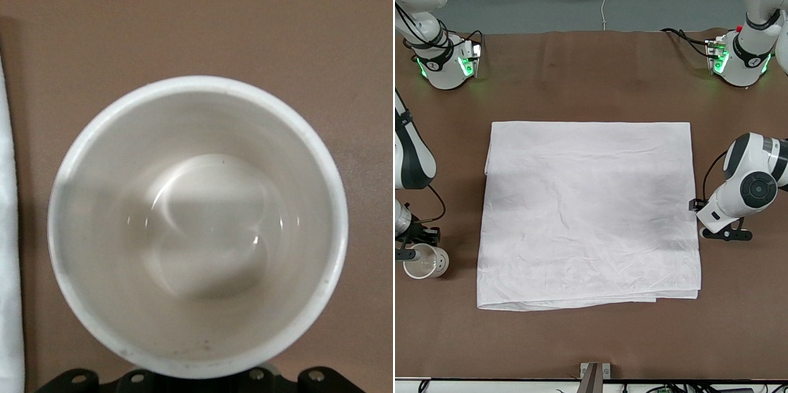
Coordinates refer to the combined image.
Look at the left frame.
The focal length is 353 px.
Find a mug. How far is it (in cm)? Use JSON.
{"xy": [198, 228], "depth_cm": 19.3}
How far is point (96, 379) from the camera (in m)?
0.111
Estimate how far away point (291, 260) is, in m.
0.176
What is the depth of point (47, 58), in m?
0.214
